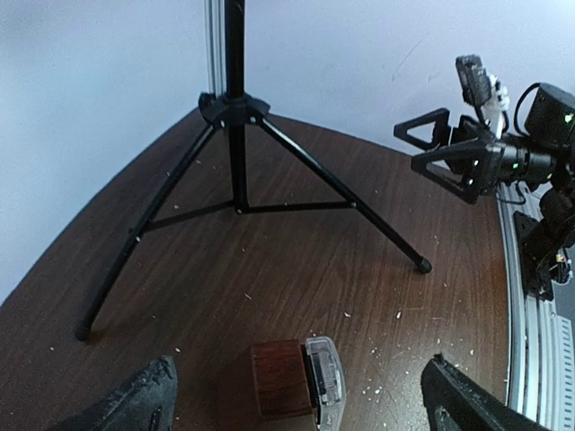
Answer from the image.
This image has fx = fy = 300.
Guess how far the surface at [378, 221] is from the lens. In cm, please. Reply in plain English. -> 36.0 cm from the camera.
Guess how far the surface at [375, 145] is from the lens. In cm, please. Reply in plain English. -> 60.1 cm from the camera.
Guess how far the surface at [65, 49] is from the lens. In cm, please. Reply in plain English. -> 29.5 cm from the camera.
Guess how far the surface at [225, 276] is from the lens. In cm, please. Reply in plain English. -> 37.8 cm from the camera.
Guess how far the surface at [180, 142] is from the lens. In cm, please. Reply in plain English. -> 55.5 cm from the camera.
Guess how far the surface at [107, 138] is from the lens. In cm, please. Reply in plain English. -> 44.3 cm from the camera.
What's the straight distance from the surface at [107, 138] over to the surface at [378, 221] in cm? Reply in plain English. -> Best guess: 46.2 cm.
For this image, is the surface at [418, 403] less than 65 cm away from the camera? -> Yes.
